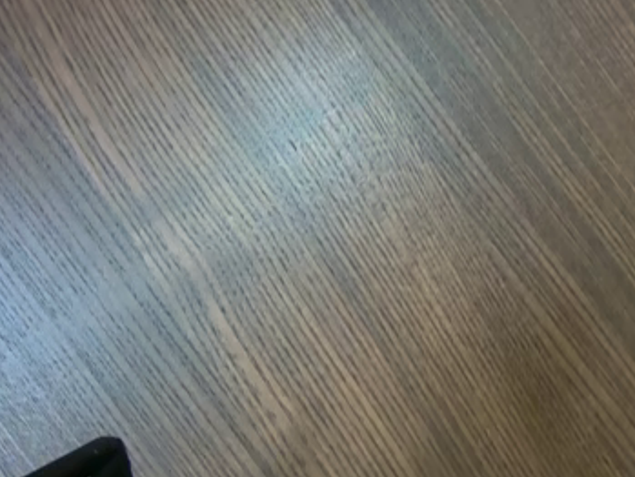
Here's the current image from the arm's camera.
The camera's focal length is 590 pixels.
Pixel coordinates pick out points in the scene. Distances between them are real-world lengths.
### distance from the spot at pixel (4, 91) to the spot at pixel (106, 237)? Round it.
6 cm or so.

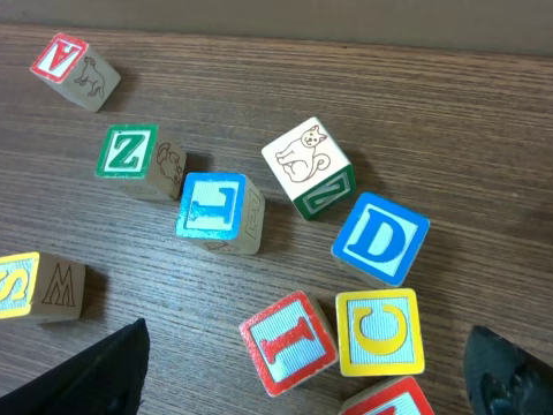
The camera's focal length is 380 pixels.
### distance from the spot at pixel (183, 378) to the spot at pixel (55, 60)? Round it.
19 cm or so.

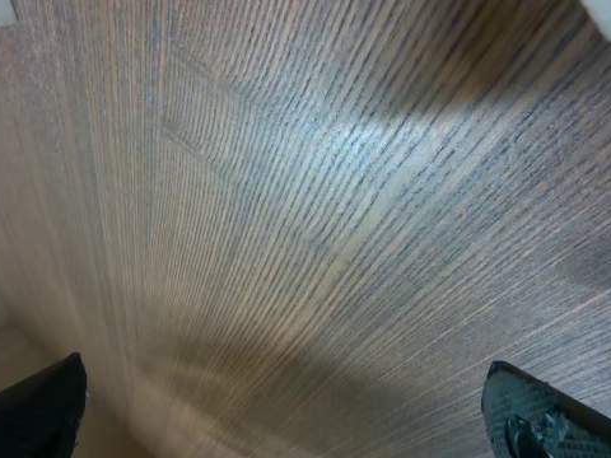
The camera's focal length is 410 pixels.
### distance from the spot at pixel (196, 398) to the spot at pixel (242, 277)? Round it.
19 cm or so.

